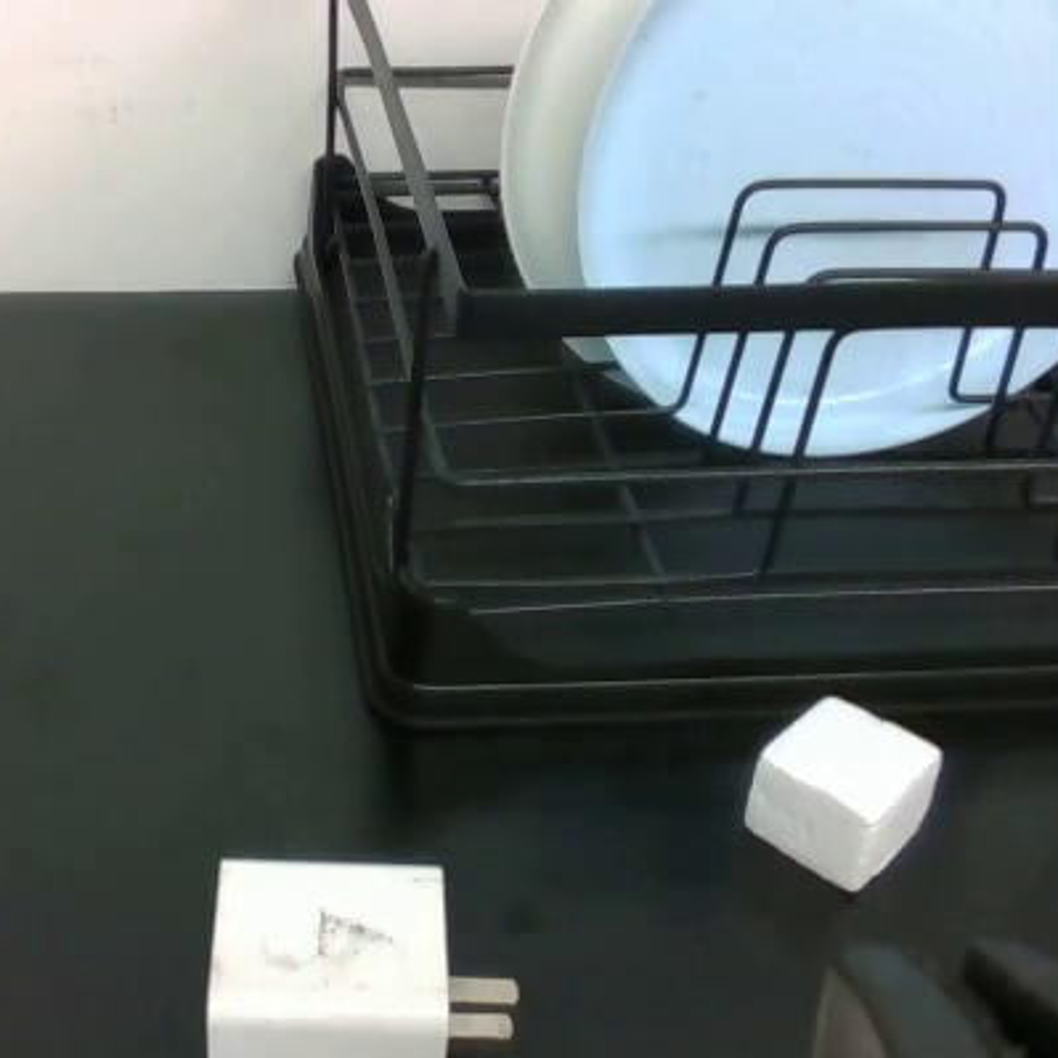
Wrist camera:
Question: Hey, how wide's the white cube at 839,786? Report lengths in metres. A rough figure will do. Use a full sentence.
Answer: The span of the white cube at 839,786 from edge to edge is 0.05 m.

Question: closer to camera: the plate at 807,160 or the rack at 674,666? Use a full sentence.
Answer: Checking the plate at 807,160 against the rack at 674,666, the one with less depth is the rack.

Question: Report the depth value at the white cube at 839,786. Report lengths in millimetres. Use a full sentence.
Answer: In camera coordinates, the white cube at 839,786 has a depth of 417 mm.

